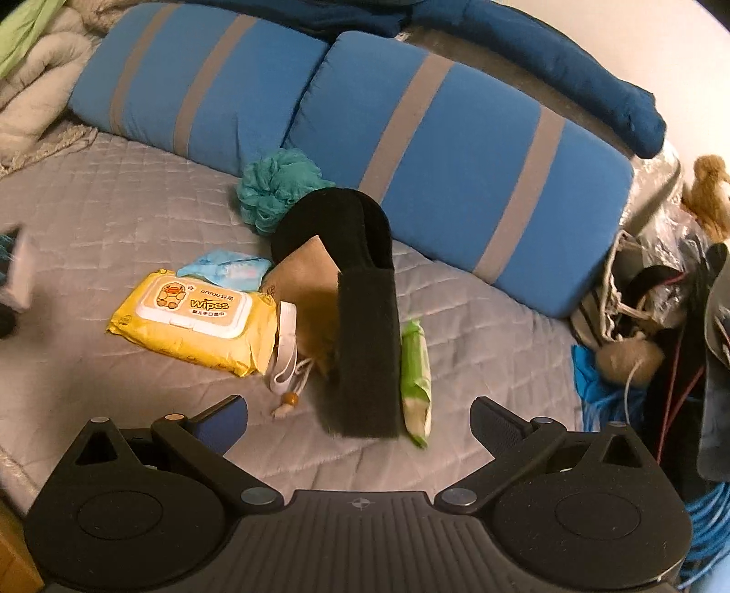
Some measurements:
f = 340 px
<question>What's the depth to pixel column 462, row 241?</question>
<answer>50.4 cm.</answer>
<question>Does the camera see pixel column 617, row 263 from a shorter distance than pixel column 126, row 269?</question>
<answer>No.</answer>
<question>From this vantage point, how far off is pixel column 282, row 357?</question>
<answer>28.4 cm.</answer>
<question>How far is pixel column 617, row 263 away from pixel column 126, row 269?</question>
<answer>70.4 cm.</answer>
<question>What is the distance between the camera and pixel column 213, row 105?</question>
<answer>48.4 cm.</answer>
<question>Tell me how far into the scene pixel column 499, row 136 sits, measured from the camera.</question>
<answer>43.8 cm.</answer>
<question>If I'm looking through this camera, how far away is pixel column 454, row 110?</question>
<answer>44.1 cm.</answer>
